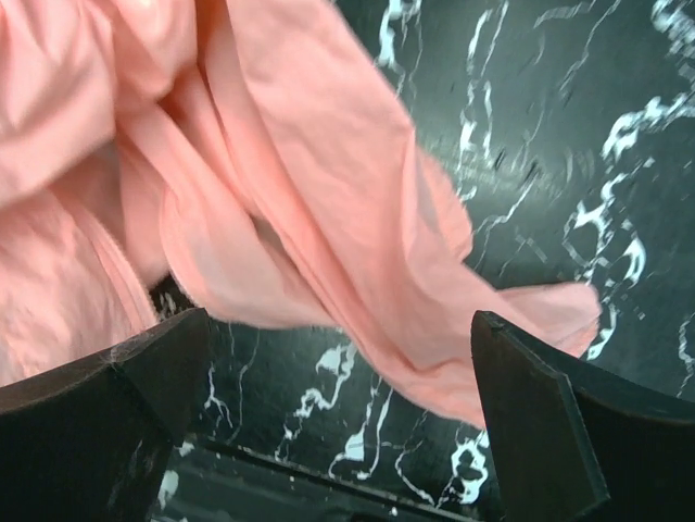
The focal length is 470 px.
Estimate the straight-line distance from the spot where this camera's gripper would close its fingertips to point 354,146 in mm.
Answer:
102

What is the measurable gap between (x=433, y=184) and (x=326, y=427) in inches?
6.84

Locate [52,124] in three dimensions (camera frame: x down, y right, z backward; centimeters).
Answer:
(-5.8, -12.5, -20.3)

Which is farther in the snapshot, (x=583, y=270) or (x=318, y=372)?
(x=318, y=372)

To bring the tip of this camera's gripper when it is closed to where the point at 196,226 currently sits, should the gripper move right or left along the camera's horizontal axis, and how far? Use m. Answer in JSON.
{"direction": "left", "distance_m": 0.082}

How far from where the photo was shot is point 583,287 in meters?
0.28

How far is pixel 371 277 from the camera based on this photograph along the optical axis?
25.3cm

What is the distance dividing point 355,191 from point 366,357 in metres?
0.10

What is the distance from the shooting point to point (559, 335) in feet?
0.91

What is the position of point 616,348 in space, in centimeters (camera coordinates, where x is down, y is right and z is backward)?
(5.5, 16.8, -28.6)

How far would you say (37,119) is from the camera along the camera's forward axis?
0.20 m

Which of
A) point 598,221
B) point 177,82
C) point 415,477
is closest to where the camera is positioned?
point 177,82

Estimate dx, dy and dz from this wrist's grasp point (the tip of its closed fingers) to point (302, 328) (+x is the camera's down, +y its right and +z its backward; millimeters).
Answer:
(25, -26, -160)

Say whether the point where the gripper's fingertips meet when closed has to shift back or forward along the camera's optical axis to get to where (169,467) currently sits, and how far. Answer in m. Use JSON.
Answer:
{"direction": "back", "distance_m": 0.037}

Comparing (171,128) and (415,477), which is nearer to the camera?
(171,128)

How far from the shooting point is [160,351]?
0.11m

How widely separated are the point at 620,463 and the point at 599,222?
253 millimetres

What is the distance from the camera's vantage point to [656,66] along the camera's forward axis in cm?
26.8

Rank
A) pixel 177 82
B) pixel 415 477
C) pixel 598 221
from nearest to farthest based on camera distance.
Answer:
pixel 177 82 < pixel 598 221 < pixel 415 477

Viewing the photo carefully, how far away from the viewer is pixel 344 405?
311mm

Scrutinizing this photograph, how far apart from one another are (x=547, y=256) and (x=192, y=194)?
0.702 feet

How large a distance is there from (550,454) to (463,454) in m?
0.24

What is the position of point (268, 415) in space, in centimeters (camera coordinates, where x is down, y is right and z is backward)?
(10.5, -5.3, -31.8)

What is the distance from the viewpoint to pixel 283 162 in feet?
0.77

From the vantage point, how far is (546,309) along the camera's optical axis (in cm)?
27.5

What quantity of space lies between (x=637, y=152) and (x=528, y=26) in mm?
99

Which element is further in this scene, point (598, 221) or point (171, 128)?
point (598, 221)
